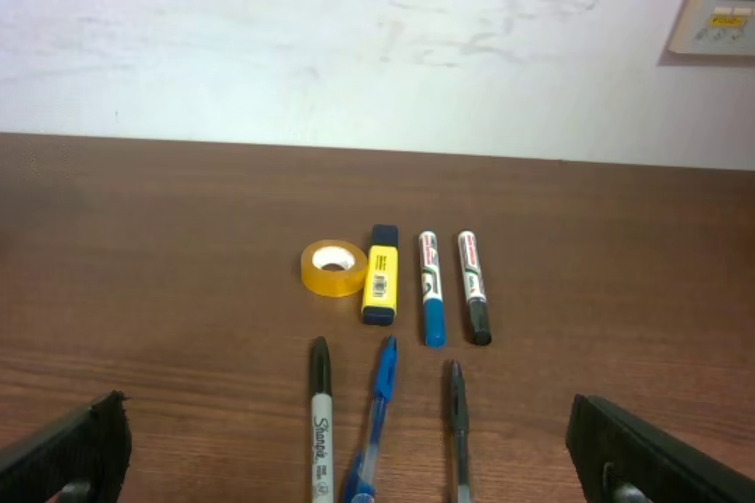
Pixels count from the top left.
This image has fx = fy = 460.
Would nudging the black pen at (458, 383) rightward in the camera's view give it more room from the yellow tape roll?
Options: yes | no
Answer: yes
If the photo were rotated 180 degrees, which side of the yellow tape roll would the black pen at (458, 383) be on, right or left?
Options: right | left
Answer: left
